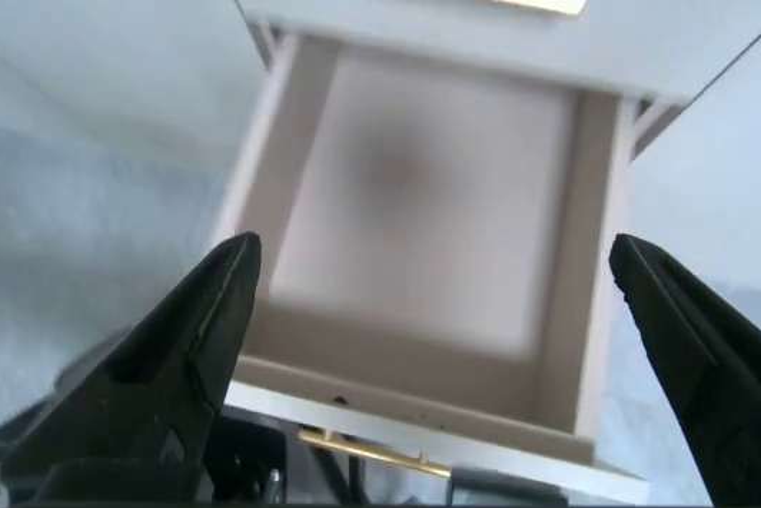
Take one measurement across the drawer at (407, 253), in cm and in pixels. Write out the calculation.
True size ≈ 32.9 cm
Endpoints: (220, 214), (611, 296)
Size in the image = sqrt((611 - 220)^2 + (296 - 214)^2) = 400 px
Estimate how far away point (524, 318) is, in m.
0.504
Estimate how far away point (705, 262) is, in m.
0.790
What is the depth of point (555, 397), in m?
0.426
